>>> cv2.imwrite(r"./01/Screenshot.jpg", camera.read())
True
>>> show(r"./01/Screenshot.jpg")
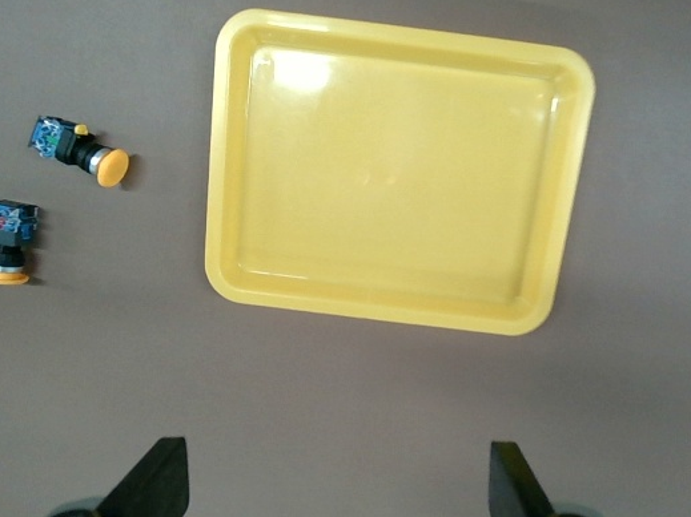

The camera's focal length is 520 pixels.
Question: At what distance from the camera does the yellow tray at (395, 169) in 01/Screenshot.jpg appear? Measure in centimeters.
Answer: 49.2

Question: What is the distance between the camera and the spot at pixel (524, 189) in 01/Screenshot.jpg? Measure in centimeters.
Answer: 48.6

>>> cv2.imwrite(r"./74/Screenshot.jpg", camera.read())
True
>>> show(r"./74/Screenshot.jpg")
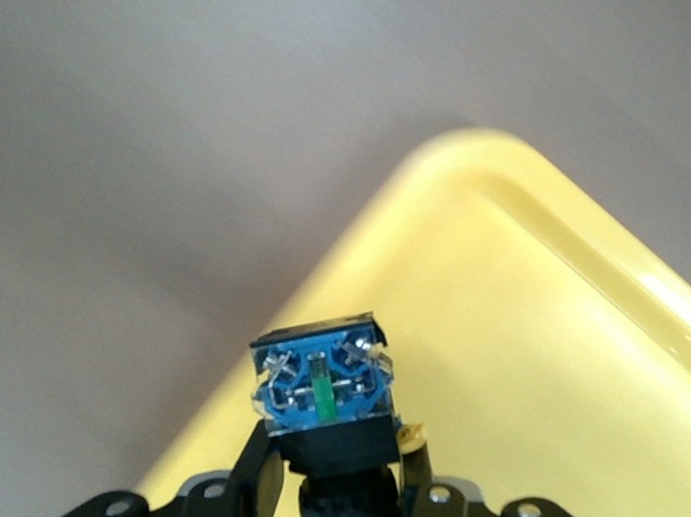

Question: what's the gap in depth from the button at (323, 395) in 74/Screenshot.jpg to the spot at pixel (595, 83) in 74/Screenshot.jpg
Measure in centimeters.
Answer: 8.9

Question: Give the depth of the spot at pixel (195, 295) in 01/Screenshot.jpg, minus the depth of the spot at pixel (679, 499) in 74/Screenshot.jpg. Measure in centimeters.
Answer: 29.5

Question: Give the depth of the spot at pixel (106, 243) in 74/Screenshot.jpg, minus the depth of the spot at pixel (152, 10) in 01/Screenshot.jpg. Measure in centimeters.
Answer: -23.1

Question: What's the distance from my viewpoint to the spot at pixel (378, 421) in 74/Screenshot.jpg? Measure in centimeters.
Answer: 12.9

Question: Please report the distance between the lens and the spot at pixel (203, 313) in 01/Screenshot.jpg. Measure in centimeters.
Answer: 53.9

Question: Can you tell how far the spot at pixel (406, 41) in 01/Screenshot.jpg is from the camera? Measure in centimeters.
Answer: 44.7

